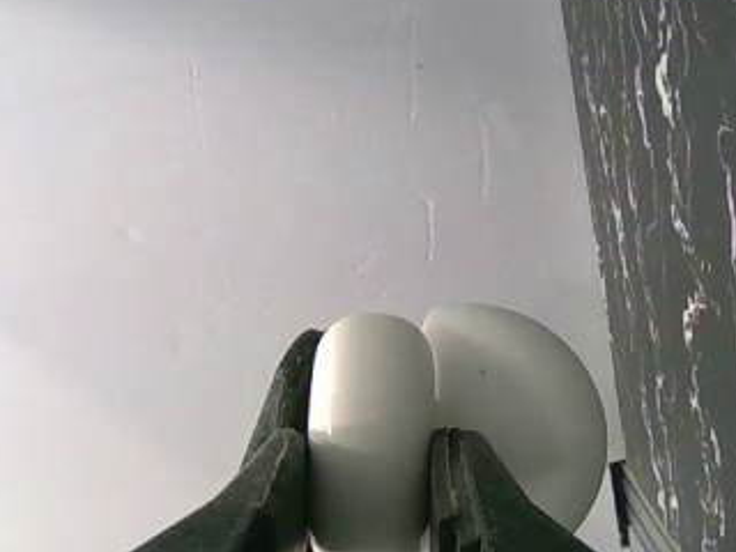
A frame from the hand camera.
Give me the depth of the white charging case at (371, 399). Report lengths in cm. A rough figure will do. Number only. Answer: 14
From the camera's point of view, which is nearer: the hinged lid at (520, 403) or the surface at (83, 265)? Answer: hinged lid at (520, 403)
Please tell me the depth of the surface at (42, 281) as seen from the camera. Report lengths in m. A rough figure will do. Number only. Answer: 0.85
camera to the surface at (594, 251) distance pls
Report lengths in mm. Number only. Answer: 822
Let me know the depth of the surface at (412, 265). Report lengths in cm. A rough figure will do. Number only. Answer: 83
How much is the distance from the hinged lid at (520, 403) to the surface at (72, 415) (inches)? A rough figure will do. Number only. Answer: 31
